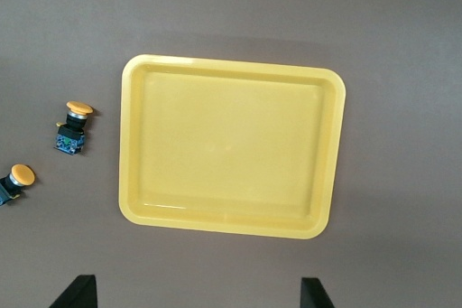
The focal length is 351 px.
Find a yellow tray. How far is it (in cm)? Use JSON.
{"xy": [233, 225], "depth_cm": 56.0}
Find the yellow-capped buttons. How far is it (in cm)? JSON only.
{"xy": [72, 126], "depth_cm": 54.4}
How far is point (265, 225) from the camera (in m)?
0.56
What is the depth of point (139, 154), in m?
0.57
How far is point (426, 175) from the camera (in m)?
0.56
